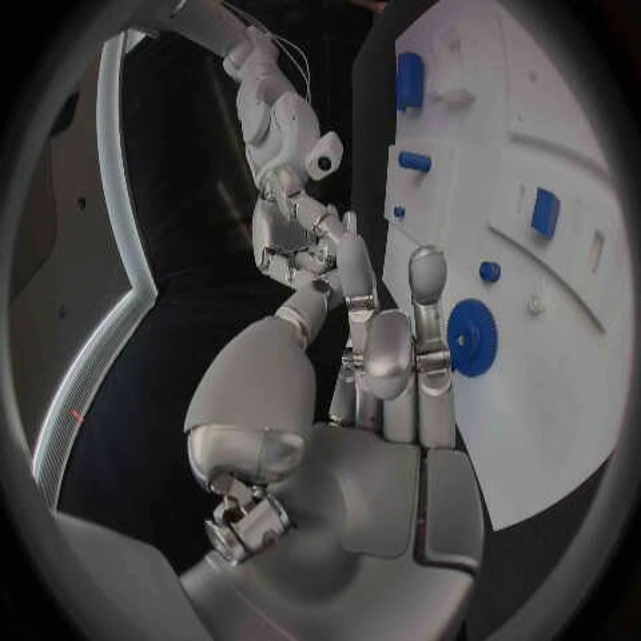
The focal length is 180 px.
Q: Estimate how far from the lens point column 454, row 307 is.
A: Looks like 0.15m.
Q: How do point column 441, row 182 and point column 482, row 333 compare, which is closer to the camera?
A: Point column 482, row 333, it seems.
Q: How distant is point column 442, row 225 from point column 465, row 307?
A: Looks like 0.08m.
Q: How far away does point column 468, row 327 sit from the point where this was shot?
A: I'd estimate 0.13m.
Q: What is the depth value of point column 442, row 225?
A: That's 0.17m.
